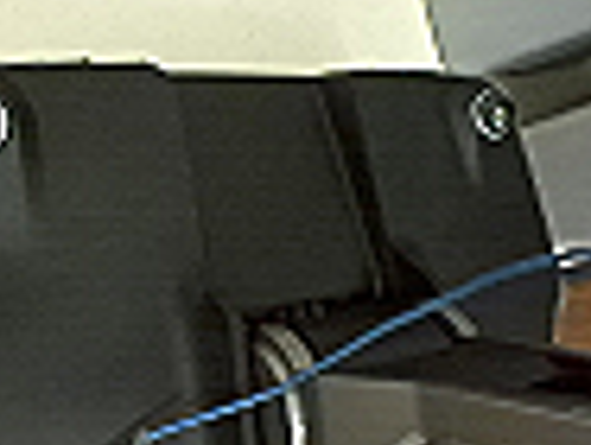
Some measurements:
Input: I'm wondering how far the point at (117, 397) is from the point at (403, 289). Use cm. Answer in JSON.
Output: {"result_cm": 28.9}
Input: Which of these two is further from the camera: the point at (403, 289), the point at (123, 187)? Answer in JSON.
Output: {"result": "point at (403, 289)"}
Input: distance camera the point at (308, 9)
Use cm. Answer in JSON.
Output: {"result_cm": 93.5}
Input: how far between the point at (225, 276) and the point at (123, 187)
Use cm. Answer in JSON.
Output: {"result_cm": 11.8}
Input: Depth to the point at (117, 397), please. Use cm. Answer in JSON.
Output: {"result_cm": 41.4}
